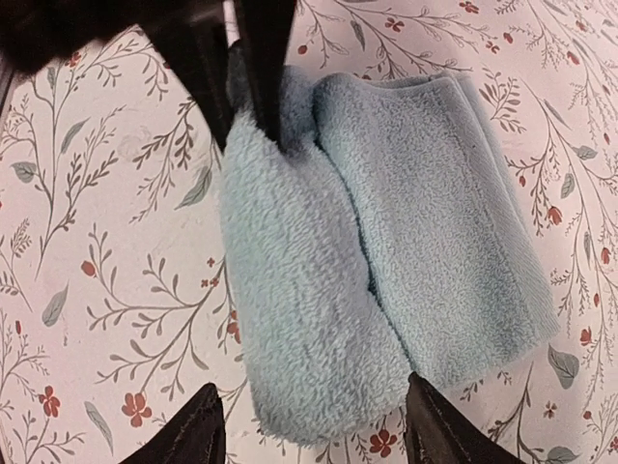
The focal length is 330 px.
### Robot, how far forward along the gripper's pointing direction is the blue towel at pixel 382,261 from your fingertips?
About 4.9 cm.

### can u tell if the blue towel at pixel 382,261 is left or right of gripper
Right.

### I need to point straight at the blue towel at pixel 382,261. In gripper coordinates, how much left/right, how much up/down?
2.8 cm right, then 2.1 cm up.

